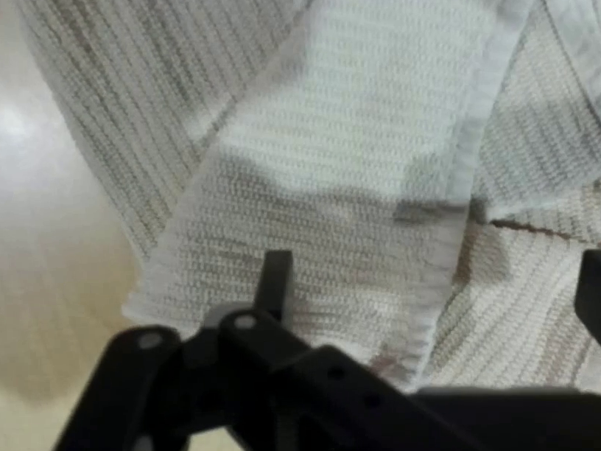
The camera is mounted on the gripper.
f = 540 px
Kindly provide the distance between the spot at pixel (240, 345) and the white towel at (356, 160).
The distance of the spot at pixel (240, 345) from the white towel at (356, 160) is about 13.2 centimetres.

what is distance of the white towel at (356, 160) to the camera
From where the picture was taken, the white towel at (356, 160) is about 22.6 centimetres away.

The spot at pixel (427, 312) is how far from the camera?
The camera is separated from the spot at pixel (427, 312) by 23.9 centimetres.

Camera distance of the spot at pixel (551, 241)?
The depth of the spot at pixel (551, 241) is 22.8 centimetres.

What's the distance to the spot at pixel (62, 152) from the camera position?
The spot at pixel (62, 152) is at a depth of 24.3 centimetres.

